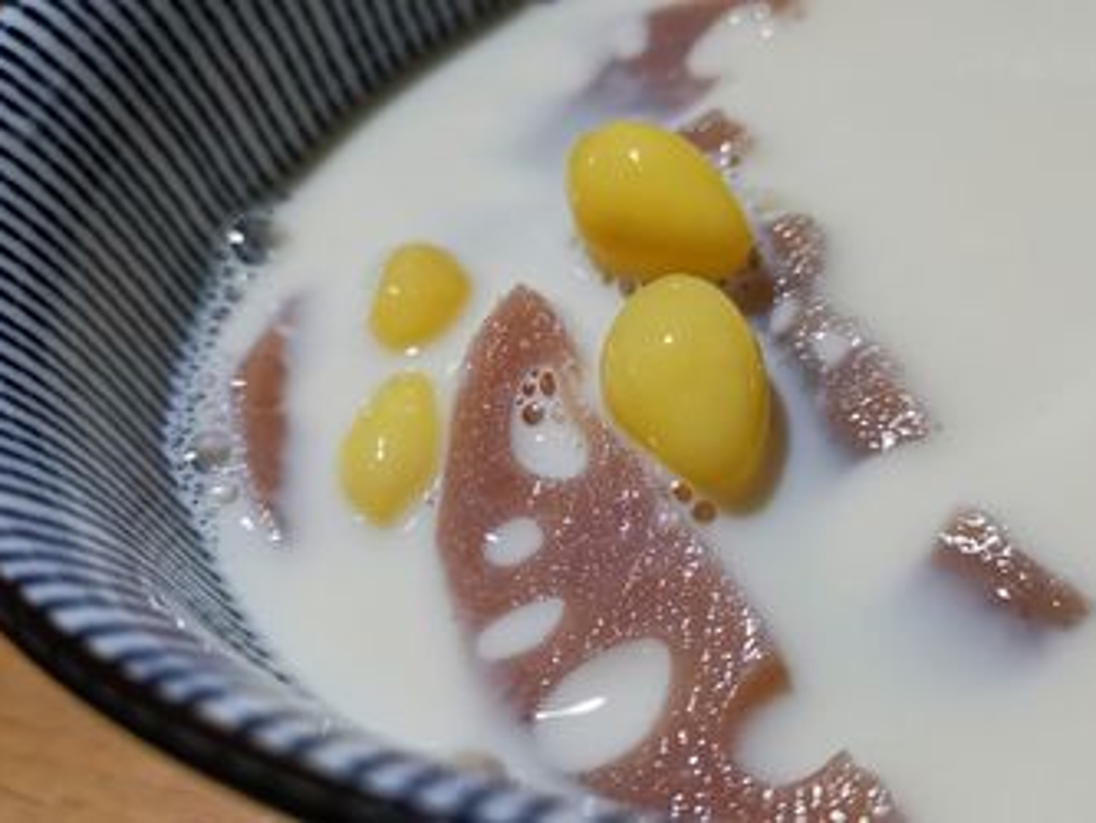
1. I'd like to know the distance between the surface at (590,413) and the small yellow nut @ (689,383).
16 mm
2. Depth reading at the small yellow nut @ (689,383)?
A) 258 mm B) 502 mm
A
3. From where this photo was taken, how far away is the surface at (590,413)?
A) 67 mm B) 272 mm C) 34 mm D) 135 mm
B
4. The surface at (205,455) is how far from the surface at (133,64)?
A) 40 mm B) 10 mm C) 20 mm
A
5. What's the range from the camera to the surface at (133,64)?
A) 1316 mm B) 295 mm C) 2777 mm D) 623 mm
B
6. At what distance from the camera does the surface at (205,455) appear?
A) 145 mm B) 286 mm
B
